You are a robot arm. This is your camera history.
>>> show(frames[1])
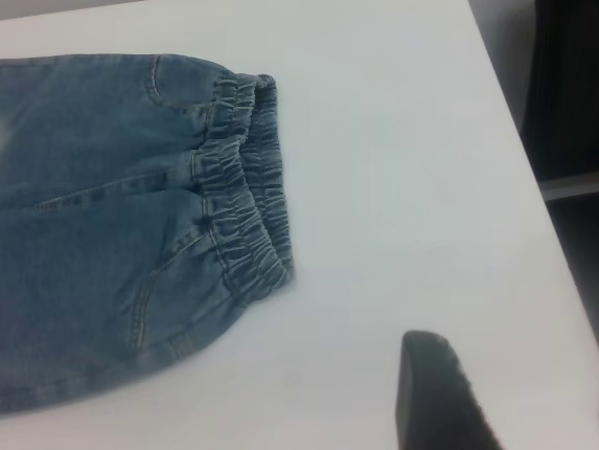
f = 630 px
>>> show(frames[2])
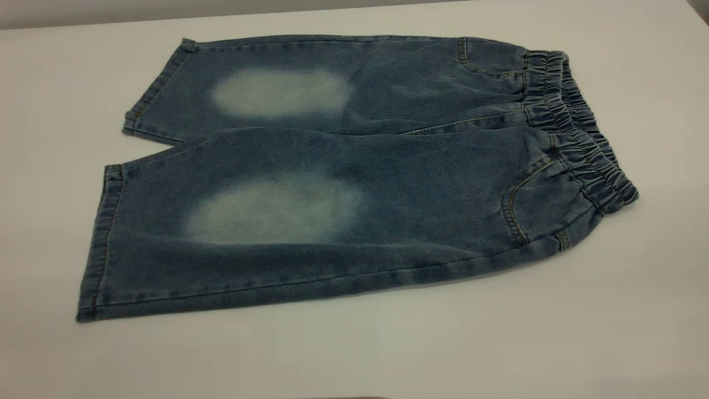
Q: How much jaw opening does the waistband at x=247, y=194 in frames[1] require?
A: 0.07 metres
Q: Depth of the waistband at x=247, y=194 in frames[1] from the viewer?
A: 0.53 metres
